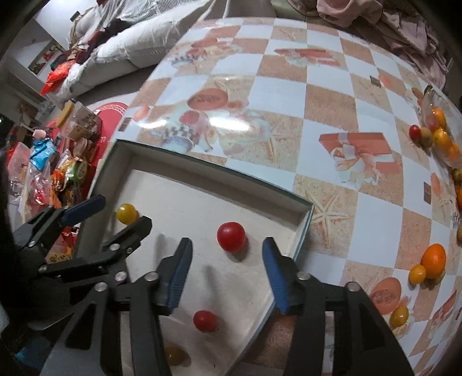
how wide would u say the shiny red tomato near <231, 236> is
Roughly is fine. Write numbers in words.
two centimetres
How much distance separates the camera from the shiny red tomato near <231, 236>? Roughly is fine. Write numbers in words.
thirteen centimetres
